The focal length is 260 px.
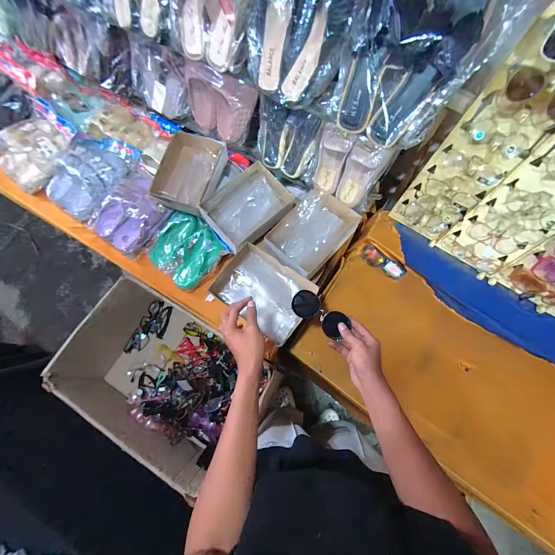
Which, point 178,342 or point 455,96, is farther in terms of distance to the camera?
point 178,342

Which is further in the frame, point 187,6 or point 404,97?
point 187,6

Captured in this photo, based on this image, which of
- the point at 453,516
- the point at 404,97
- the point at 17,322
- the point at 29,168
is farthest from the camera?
the point at 17,322

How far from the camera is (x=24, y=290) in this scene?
1533mm

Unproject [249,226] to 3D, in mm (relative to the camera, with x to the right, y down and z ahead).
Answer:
(-76, -141, 719)

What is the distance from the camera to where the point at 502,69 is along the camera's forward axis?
19.37 inches

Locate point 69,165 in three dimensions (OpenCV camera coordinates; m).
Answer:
(-0.637, -0.343, 0.798)

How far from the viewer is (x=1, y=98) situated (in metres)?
0.877

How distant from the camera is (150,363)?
0.907m

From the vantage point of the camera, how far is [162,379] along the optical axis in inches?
35.05

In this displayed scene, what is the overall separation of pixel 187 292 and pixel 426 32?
75.0 cm

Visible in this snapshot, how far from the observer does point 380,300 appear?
2.613 ft

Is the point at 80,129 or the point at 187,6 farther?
the point at 80,129

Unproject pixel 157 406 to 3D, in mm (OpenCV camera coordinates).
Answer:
(-371, 397, 805)

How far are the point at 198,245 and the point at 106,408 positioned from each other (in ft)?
2.505

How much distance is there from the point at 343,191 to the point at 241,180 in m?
0.289

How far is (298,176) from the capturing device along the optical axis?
776 mm

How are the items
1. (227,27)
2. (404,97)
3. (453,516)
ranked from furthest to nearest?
(227,27) → (404,97) → (453,516)

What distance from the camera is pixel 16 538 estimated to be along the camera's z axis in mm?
606

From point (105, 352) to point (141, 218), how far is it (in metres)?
0.613

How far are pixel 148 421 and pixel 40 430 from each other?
0.284 m

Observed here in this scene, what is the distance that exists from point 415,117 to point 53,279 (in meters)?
1.916

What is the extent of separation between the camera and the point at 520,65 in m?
0.463
